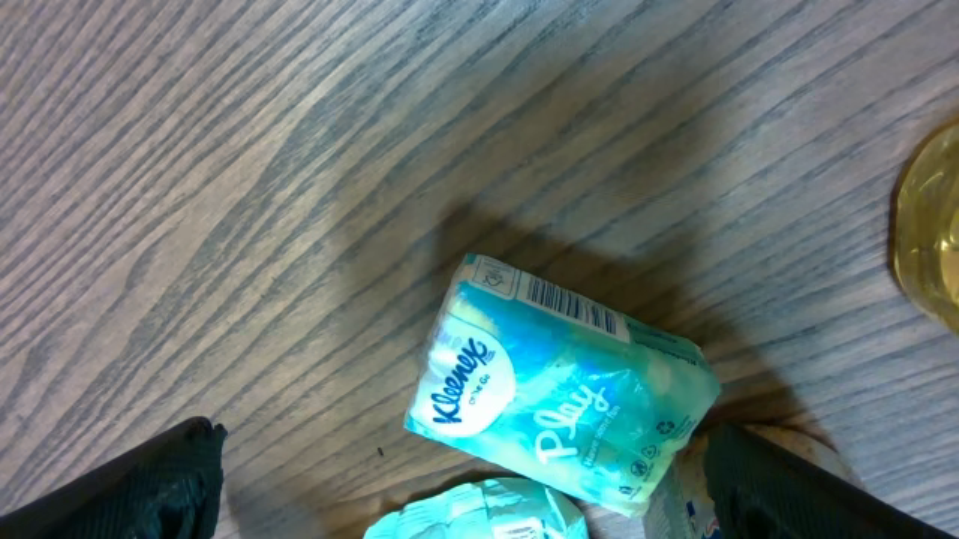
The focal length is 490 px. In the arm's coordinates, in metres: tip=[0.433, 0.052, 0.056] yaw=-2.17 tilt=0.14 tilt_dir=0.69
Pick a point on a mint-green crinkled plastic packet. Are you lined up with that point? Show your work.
Mint-green crinkled plastic packet: at (564, 391)
Spot straight below the gripper: (492, 351)
Error right in the picture: about 0.019 m
Error up in the picture: about -0.010 m
Picture right, in the arm's axes = (cos(yaw), sin(yaw)) = (cos(-2.17), sin(-2.17)) = (-0.564, -0.826)
Picture up, in the arm's axes = (-sin(yaw), cos(yaw)) = (0.826, -0.564)
Move = error right * picture right + error up * picture up = 0.019 * (-0.564, -0.826) + (-0.010) * (0.826, -0.564) = (-0.019, -0.010) m
Goal = tip + move = (0.433, 0.052) + (-0.019, -0.010) = (0.414, 0.042) m
Length of the move = sqrt((-0.019)^2 + (-0.010)^2) = 0.021 m
Lined up (within 0.02 m)? 0.021 >= 0.02, so no
